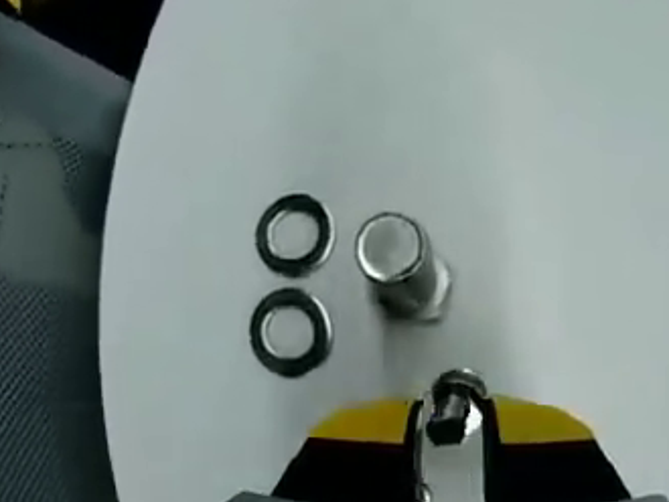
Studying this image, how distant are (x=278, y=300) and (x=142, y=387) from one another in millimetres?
87

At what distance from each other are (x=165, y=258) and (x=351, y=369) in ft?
0.348

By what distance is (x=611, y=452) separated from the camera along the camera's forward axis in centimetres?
13.6

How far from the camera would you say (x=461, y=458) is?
0.497 feet

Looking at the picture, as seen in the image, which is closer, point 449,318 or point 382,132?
point 449,318

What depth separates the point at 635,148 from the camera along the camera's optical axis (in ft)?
0.528

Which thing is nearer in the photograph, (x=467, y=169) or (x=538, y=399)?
(x=538, y=399)

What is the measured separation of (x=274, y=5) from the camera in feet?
0.758

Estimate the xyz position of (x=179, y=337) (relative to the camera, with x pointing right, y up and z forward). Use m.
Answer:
(-0.075, -0.041, 0.192)

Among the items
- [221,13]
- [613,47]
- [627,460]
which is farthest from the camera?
[221,13]

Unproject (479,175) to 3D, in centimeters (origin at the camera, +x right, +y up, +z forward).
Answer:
(6.2, 3.3, 17.6)

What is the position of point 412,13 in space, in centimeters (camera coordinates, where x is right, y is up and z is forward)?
(3.8, 13.0, 20.6)

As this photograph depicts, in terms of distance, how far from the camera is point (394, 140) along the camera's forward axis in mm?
189

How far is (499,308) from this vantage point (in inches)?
6.36

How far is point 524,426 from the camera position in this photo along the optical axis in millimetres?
89

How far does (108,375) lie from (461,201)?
197 mm

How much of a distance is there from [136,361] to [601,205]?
9.09 inches

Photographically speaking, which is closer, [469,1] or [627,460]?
[627,460]

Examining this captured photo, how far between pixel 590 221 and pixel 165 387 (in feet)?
0.685

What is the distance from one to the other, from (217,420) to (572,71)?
238 millimetres

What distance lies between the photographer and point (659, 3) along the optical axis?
174 millimetres

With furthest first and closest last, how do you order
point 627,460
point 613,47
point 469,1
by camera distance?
point 469,1
point 613,47
point 627,460

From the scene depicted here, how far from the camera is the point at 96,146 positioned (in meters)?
0.245
